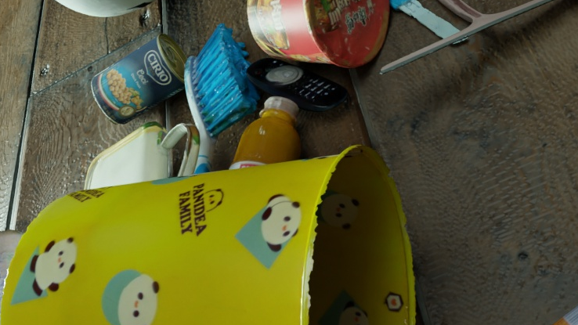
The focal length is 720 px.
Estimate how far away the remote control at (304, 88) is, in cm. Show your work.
Opposite edges: (250, 65), (341, 104)
True span across the line of sight ≈ 11.0 cm
Span in pixels = √((341 − 250)² + (104 − 65)²) = 99 px
Depth = focal length × true span / span in pixels = 720 × 11.0 / 99 = 80.0 cm
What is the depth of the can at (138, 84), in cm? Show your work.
Opposite edges: (99, 107), (184, 53)
True span across the line of sight ≈ 12.9 cm
Span in pixels = √((184 − 99)² + (107 − 53)²) = 101 px
Depth = focal length × true span / span in pixels = 720 × 12.9 / 101 = 92.0 cm
